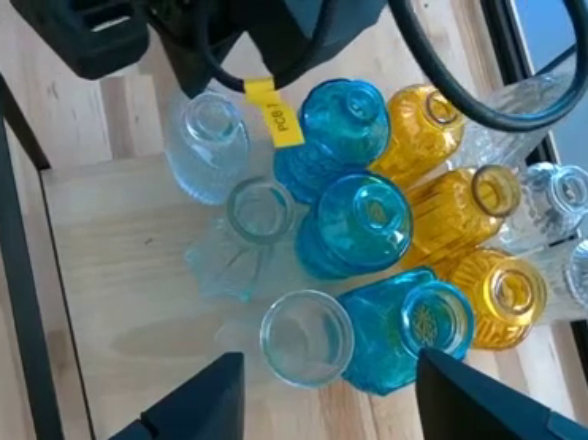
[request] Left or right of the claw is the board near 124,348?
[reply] Left
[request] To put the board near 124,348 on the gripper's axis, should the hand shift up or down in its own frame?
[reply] Down
